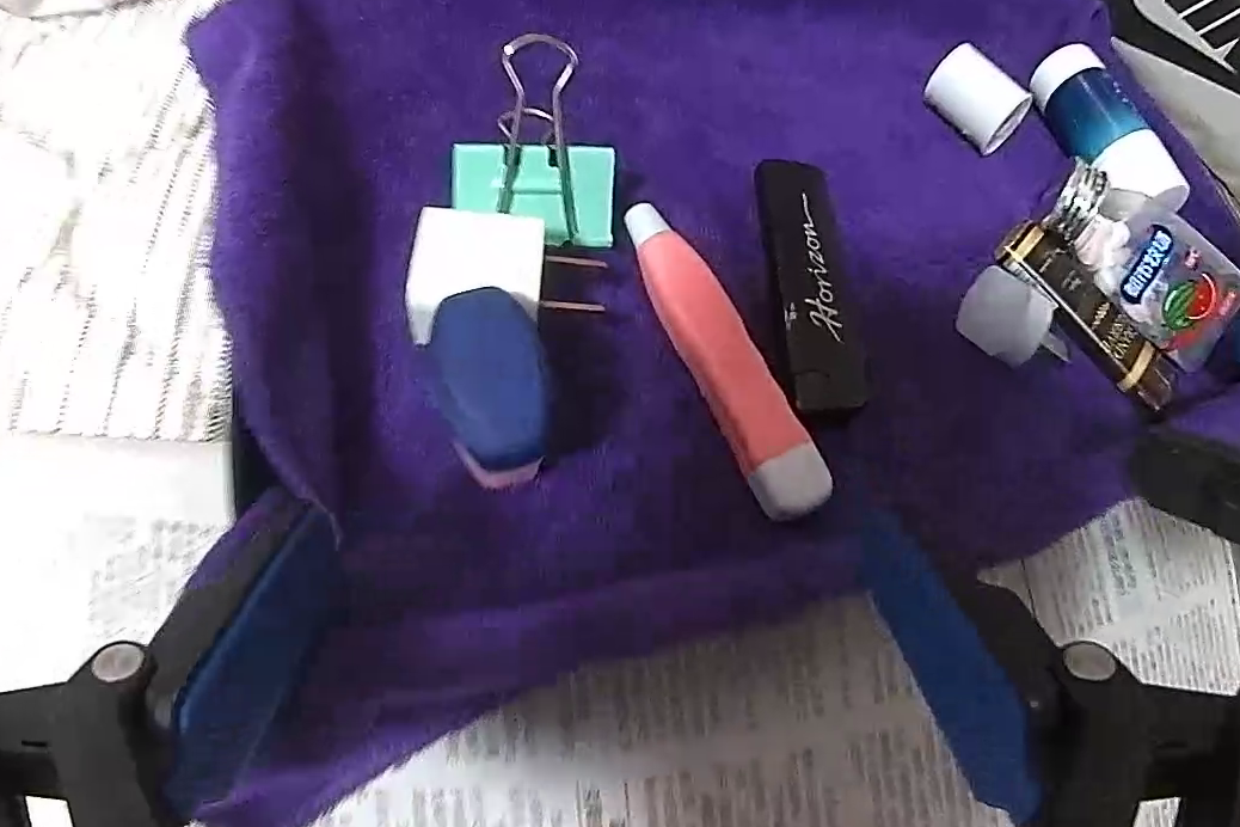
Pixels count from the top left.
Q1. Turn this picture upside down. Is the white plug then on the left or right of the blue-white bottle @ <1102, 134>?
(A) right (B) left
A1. (A) right

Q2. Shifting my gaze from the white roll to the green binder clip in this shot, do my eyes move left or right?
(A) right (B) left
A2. (B) left

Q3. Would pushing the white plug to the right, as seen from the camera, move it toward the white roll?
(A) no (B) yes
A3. (B) yes

